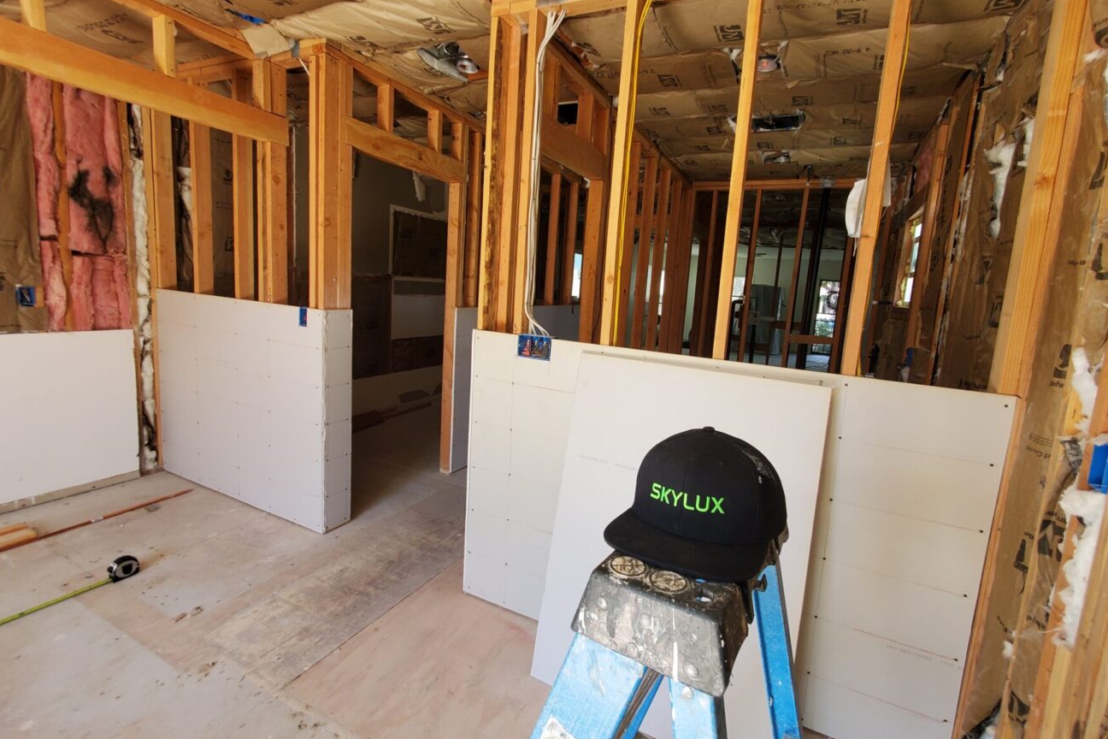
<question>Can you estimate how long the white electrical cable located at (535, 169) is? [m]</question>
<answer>1.35 meters</answer>
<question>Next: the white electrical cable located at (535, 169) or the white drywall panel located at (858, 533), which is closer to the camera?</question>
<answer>the white drywall panel</answer>
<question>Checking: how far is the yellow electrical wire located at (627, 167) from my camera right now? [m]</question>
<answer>2.20 meters</answer>
